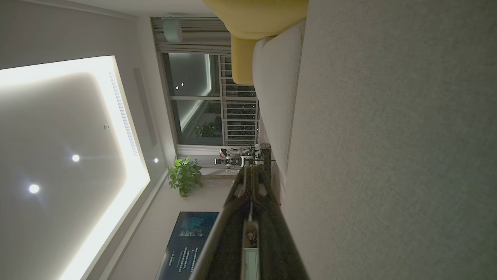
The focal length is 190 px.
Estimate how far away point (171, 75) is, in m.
3.96
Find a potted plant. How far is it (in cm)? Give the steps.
Location: (184, 176)
Edge pixels: (184, 159), (186, 196)
Apparent span = √((186 - 184)² + (196 - 159)²) = 37 px
True span ≈ 78.5 cm
Distance = focal length × true span / apparent span = 190 × 78.5 / 37 = 403.1 cm
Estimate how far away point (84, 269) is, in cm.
219.0
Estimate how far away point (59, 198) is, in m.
2.00
